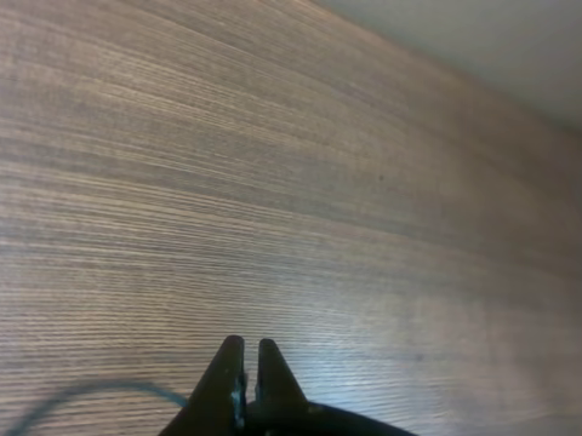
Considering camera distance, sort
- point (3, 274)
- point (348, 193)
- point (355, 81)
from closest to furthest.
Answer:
point (3, 274) → point (348, 193) → point (355, 81)

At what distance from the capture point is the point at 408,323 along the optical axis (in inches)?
12.18

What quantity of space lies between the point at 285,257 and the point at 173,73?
0.15 metres

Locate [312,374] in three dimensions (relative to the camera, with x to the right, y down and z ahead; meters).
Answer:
(0.013, 0.098, 0.247)

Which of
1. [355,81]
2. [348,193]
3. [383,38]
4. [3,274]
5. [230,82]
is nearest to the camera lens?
[3,274]

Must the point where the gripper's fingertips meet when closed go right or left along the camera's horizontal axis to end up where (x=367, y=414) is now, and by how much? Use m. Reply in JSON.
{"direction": "right", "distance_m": 0.060}

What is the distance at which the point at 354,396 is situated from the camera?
25.9 cm

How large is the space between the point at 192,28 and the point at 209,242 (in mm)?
167

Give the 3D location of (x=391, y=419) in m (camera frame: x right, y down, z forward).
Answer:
(0.067, 0.136, 0.270)

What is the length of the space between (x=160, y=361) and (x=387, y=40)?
401 millimetres

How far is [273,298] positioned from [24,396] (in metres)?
0.14

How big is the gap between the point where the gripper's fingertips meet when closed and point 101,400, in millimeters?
127

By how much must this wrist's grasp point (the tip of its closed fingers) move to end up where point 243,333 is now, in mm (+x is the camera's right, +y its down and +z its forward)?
(-19, 34, 135)

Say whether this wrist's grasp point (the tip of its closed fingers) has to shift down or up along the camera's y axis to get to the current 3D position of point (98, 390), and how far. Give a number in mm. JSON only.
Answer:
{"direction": "down", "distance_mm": 48}

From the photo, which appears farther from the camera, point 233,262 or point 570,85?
point 570,85

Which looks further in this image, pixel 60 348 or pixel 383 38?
pixel 383 38

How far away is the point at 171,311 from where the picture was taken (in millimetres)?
211

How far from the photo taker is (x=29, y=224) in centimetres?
18.4

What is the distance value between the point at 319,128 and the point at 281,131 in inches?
1.58

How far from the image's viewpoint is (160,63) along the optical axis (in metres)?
0.26

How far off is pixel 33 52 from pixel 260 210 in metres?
0.17

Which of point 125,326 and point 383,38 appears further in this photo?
point 383,38

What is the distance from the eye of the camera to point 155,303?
0.21 meters

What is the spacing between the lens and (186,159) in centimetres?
24.8

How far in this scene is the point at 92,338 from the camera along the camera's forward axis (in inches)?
7.25

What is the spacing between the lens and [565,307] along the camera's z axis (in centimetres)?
45.5

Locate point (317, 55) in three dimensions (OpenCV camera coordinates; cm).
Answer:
(2.3, -14.9, 36.1)
